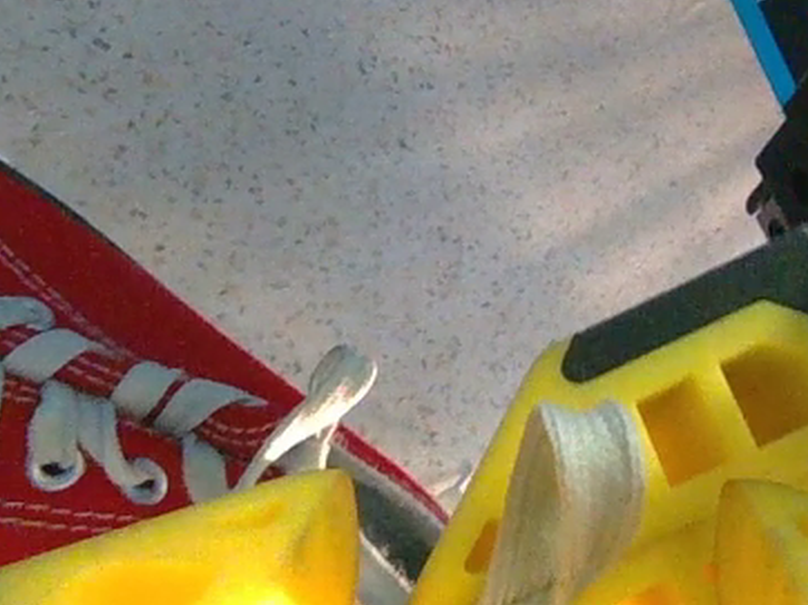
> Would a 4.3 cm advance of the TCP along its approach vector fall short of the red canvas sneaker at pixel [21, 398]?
Yes
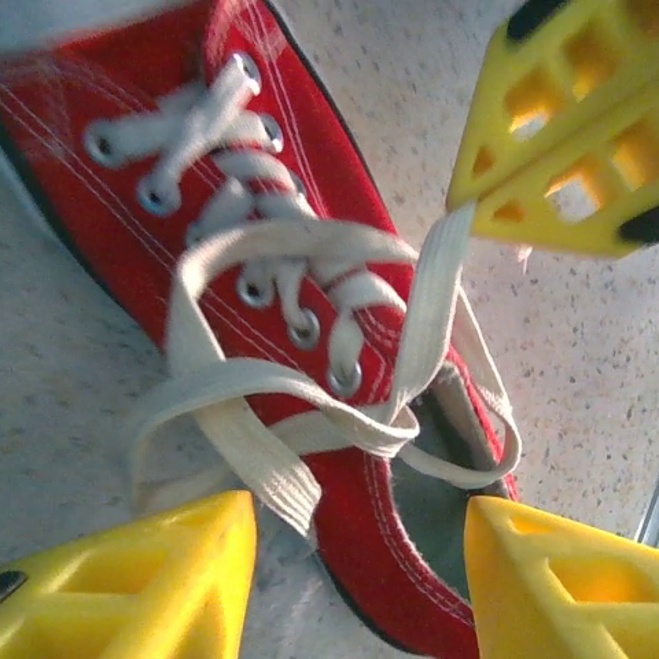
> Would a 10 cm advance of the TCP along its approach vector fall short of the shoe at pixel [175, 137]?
No
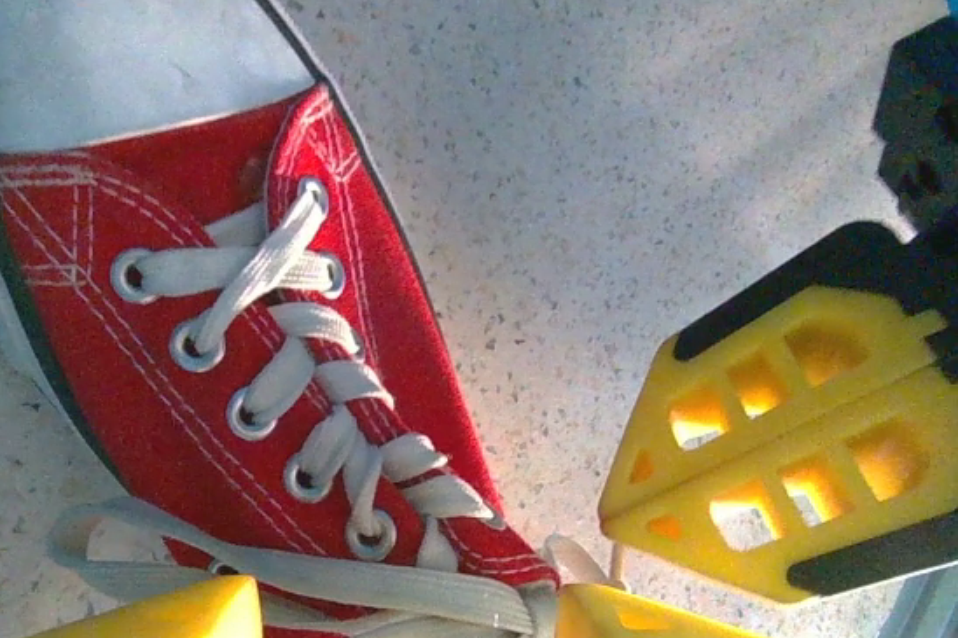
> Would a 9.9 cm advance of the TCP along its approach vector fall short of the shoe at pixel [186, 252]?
No
